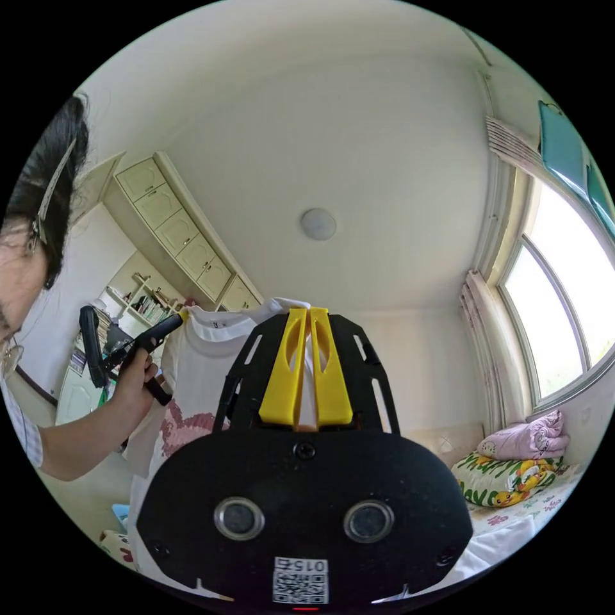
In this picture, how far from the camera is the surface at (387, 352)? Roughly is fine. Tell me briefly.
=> Looks like 4.1 meters.
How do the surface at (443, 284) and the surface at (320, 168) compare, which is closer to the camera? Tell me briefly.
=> That would be the surface at (320, 168).
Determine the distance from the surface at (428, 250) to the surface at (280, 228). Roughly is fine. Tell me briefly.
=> ~3.0 meters
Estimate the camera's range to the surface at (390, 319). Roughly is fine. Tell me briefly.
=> Its depth is about 4.6 meters.
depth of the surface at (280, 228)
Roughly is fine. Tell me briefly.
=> 3.5 meters or so.
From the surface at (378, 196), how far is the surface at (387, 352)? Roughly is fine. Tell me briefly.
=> Approximately 3.4 meters.
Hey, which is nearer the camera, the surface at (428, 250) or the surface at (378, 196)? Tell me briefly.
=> The surface at (378, 196), by the look of it.
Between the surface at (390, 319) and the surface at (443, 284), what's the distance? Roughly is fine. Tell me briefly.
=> It's about 1.7 meters.
